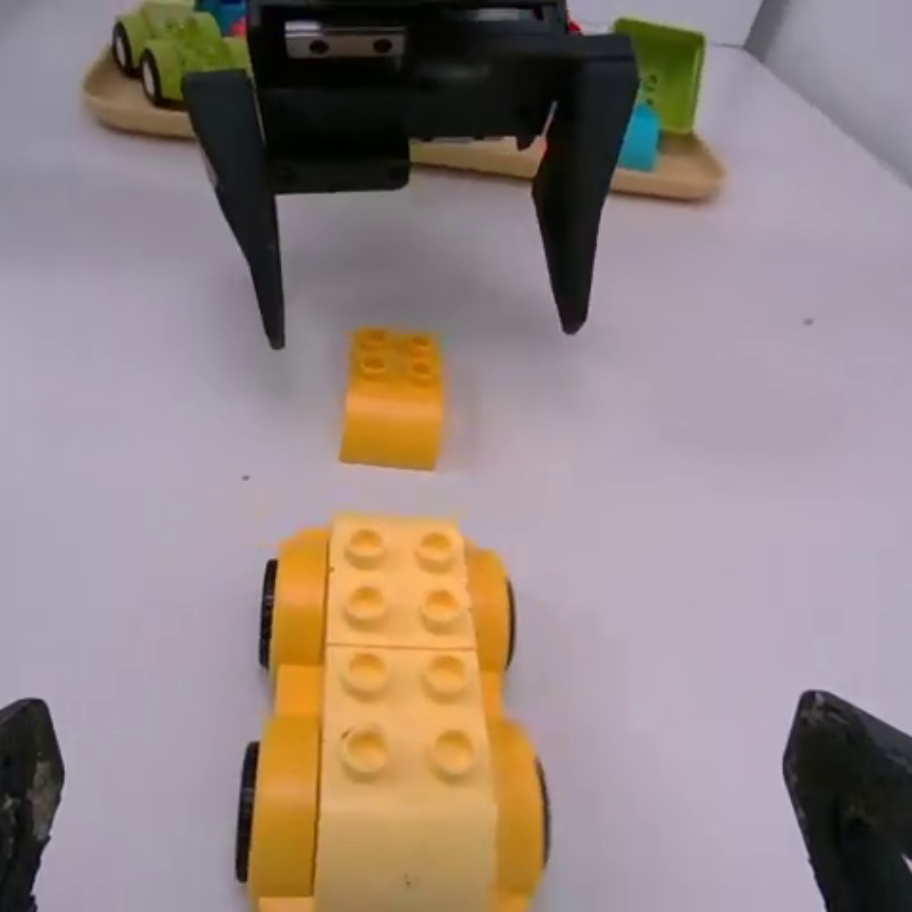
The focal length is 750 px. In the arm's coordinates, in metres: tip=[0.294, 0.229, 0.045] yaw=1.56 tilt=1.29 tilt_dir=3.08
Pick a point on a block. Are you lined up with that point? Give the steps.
Block: pixel (394, 390)
Spot straight below the gripper: (378, 874)
Offset right in the image ≈ -0.001 m
Offset up in the image ≈ 0.149 m
Image right, in the arm's axes = (cos(yaw), sin(yaw)) = (cos(1.56), sin(1.56)) = (0.011, 1.000)
Image up, in the arm's axes = (-sin(yaw), cos(yaw)) = (-1.000, 0.011)
Move = offset right × image right + offset up × image up = -0.001 × (0.011, 1.000) + 0.149 × (-1.000, 0.011) = (-0.149, 0.001) m
New position = tip + move = (0.294, 0.229) + (-0.149, 0.001) = (0.145, 0.230) m
Distance to move = √((-0.149)² + 0.001²) = 0.149 m
Lined up (within 0.02 m)? 0.149 ≥ 0.02, so no
